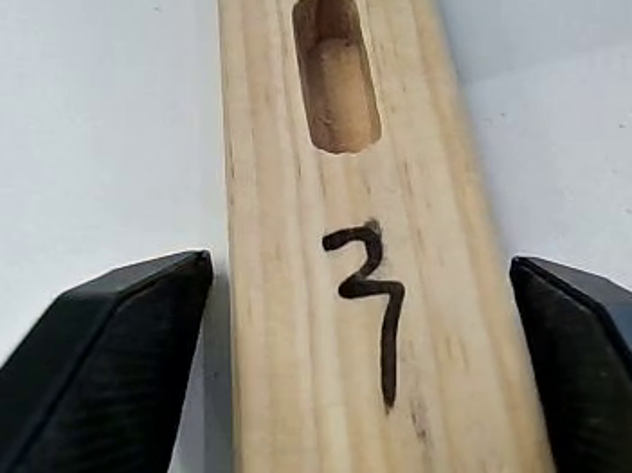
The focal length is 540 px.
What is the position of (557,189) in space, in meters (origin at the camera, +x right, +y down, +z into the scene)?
(0.048, -0.009, 0.104)

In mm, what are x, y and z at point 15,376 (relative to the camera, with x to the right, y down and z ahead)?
(-33, 15, 65)

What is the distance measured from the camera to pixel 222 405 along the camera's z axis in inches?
3.75

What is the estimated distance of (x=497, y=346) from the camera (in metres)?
0.073

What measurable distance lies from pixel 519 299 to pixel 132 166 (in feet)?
0.266

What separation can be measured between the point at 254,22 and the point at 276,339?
59mm

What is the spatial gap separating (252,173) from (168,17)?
0.203ft

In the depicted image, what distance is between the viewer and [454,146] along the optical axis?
86mm

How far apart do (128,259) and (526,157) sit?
81mm

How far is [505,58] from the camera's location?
117 mm

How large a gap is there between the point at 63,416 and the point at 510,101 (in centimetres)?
9.7

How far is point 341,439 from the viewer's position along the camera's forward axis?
7.0 centimetres

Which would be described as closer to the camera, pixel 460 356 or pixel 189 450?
pixel 460 356

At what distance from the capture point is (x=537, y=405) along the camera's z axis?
0.071 meters

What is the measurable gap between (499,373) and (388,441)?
1.7 cm

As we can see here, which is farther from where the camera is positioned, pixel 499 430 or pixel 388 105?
pixel 388 105

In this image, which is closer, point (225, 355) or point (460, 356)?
point (460, 356)

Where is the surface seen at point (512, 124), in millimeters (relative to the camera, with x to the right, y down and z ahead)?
(41, -23, 111)

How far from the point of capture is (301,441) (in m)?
0.070

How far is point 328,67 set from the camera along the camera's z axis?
0.101m

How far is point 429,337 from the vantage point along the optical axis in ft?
0.238
